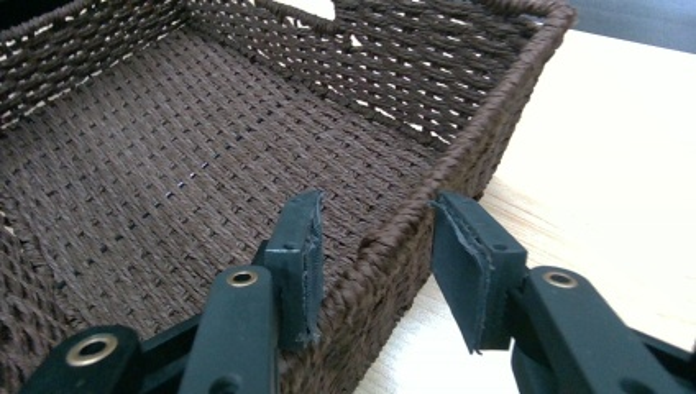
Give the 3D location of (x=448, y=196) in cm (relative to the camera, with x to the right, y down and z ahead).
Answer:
(2.8, 0.0, 9.7)

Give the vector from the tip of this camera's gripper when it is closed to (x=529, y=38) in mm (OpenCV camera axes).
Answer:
(89, -91, 78)

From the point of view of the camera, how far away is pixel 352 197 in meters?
0.25

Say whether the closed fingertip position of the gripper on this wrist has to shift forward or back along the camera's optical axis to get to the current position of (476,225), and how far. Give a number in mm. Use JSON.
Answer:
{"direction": "back", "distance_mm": 32}

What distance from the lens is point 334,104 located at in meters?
0.31

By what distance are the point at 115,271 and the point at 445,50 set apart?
0.25 metres

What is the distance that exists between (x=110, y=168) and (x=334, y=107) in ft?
0.61

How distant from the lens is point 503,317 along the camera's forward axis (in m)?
0.07

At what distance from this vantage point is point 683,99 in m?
0.30

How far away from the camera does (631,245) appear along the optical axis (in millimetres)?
227

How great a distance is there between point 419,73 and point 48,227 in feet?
0.93

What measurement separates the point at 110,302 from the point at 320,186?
152 millimetres

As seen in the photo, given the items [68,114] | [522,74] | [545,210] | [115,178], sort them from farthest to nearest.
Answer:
[68,114] > [115,178] > [545,210] > [522,74]

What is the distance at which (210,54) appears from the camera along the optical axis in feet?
1.19

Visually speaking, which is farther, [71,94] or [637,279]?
[71,94]

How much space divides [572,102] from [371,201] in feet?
0.68

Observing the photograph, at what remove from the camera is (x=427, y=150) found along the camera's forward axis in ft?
0.89

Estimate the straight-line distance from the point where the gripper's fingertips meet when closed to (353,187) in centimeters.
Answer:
14.4

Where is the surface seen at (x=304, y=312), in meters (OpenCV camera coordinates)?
(-0.009, 0.024, 0.074)

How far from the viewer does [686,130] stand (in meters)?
0.28

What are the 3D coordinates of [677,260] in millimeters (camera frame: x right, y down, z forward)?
(204, 39, 219)

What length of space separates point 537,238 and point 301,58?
0.23m

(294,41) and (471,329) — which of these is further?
(294,41)

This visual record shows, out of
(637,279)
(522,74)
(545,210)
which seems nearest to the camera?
(522,74)

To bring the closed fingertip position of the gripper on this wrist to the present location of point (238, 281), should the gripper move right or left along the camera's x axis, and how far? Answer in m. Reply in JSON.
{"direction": "left", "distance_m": 0.030}

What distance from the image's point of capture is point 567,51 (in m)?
0.35

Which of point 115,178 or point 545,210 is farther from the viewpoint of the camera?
point 115,178
